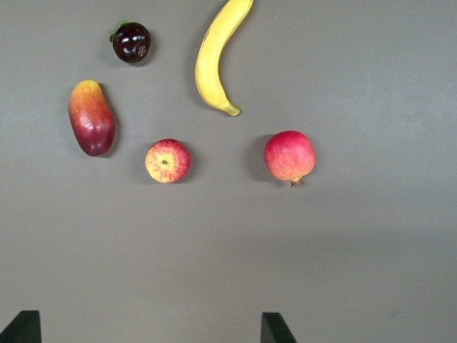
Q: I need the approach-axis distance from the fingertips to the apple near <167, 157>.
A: 16.5 in.
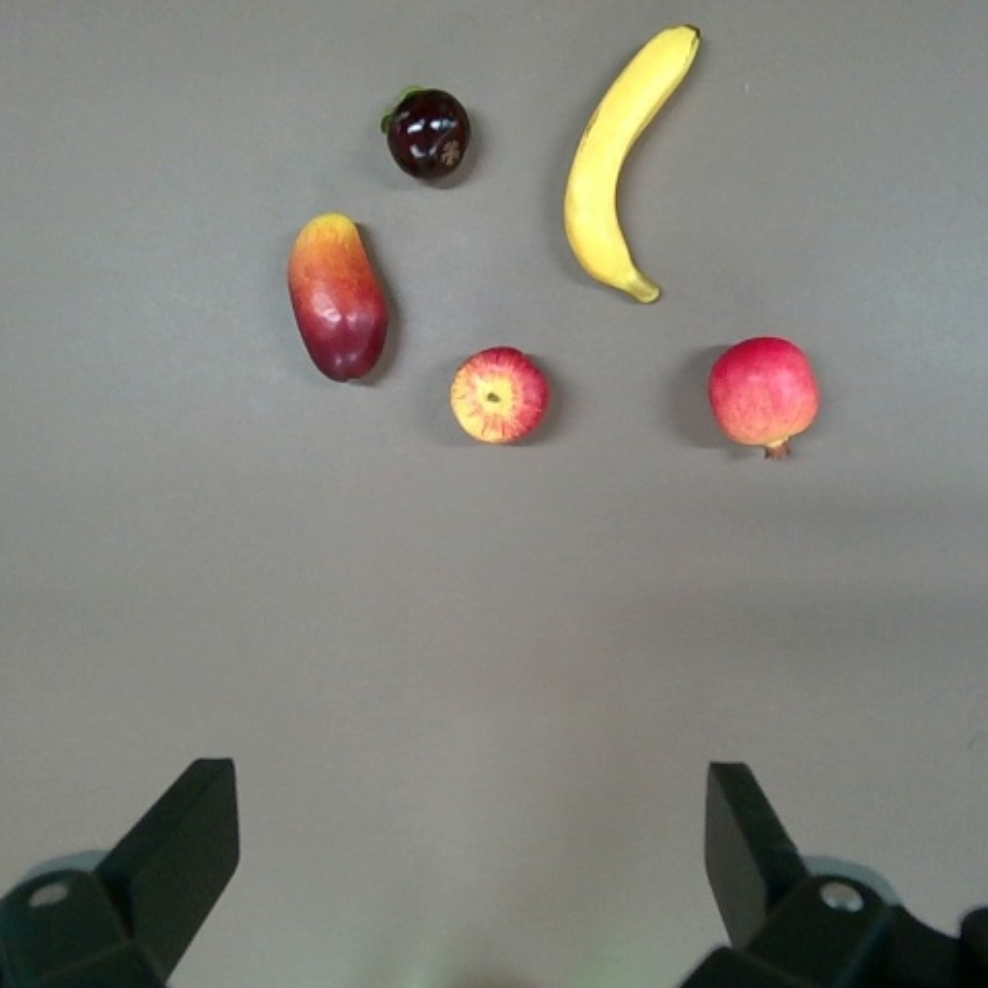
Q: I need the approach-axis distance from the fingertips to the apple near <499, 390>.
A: 16.2 in.
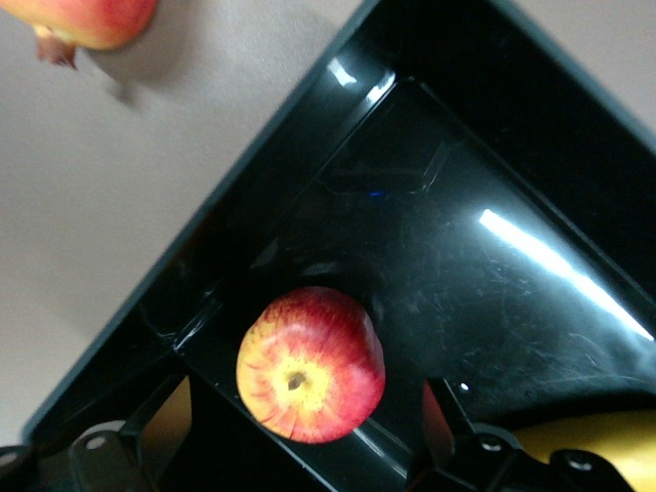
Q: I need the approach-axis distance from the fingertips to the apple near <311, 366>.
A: 0.4 in.
